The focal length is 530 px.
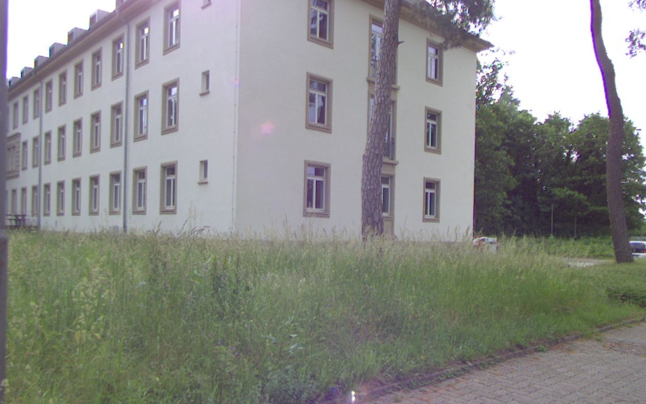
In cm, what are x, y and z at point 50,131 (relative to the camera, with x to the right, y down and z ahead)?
(-1862, -467, 3556)

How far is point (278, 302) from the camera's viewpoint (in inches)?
243

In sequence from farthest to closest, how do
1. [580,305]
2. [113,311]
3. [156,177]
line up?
[156,177] > [580,305] > [113,311]

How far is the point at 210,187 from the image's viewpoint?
21.0 metres

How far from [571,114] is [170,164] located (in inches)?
2654

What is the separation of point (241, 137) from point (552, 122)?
64.5 meters

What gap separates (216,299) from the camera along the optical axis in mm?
5091

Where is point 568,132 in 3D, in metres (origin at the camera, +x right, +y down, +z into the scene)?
(29.44, -7.98, 67.28)

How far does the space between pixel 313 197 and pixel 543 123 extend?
6023 cm

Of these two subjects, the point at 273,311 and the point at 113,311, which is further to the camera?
the point at 273,311

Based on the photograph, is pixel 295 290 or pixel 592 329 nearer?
pixel 295 290

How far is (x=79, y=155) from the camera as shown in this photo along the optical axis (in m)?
31.5

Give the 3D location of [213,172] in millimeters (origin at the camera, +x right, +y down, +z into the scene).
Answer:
(-4313, -1129, 20821)

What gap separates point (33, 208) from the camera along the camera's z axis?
1520 inches

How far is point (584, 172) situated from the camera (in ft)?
233

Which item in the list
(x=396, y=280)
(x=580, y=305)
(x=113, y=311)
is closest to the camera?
(x=113, y=311)

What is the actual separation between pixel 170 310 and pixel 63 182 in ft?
105

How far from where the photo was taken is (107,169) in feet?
93.3

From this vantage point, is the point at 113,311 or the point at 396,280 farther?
the point at 396,280

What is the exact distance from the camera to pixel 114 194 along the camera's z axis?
2820 cm

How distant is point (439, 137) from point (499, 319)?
75.4ft

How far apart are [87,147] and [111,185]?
13.4 feet

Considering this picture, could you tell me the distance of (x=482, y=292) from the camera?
7481 mm
